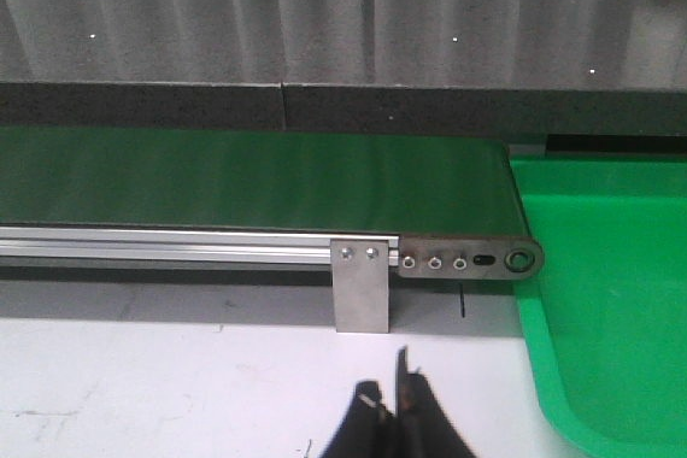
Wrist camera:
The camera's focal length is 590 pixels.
Which direction and how far sideways to align the fingertips with the green tray at column 646, row 307?
=> Right 167 millimetres
Give the along-axis distance from the fingertip plane to the green tray at column 646, row 307.
=> 256 millimetres
